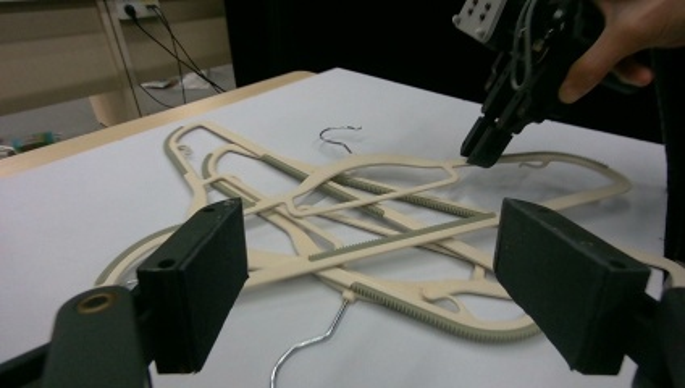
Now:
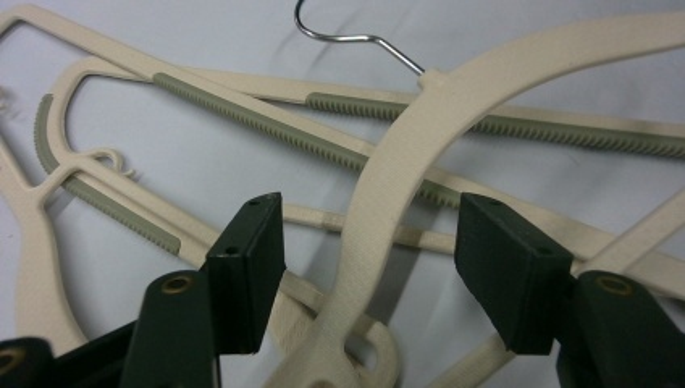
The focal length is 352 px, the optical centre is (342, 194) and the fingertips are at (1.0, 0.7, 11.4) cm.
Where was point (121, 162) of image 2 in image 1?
[239, 180]
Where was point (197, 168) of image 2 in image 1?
[273, 189]
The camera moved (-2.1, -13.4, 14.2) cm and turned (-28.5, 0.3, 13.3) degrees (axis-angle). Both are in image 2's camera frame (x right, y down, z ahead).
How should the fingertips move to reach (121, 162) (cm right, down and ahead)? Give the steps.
Same point in image 1: (239, 180)
Lens distortion: small
Without the rotation = (239, 180) rotated by (28.5, -0.3, -13.3) degrees = (199, 17)
Shift in y = 17 - 162 = -145 px
Pixels from centre = 17 - 194 = -177 px
Depth = (focal length × move down - pixels from centre × move ahead) / shift = (352 × (-13.4) - (-177) × 14.2) / (-145) = (-4716.8 - (-2513.4)) / (-145) = -2203.4 / (-145) = 15.2 cm
Right of the camera = (x - centre x) × depth / focal length = (121 - 342) × 15.2 / 352 = -9.5 cm
Down from the camera = (y - centre y) × depth / focal length = (162 - 194) × 15.2 / 352 = -1.4 cm
Offset = (right, down, depth) - fingertips = (-9.5, -1.4, 15.2) - (1.0, 0.7, 11.4) = (-10.5, -2.1, 3.8) cm
Between the fingers? no
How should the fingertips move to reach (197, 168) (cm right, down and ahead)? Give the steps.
Same point in image 1: (273, 189)
Lens distortion: small
Without the rotation = (273, 189) rotated by (28.5, -0.3, -13.3) degrees = (240, 18)
Shift in y = 18 - 168 = -150 px
Pixels from centre = 18 - 194 = -176 px
Depth = (focal length × move down - pixels from centre × move ahead) / shift = (352 × (-13.4) - (-176) × 14.2) / (-150) = (-4716.8 - (-2499.2)) / (-150) = -2217.6 / (-150) = 14.8 cm
Right of the camera = (x - centre x) × depth / focal length = (197 - 342) × 14.8 / 352 = -6.1 cm
Down from the camera = (y - centre y) × depth / focal length = (168 - 194) × 14.8 / 352 = -1.1 cm
Offset = (right, down, depth) - fingertips = (-6.1, -1.1, 14.8) - (1.0, 0.7, 11.4) = (-7.1, -1.8, 3.4) cm
Between the fingers? no
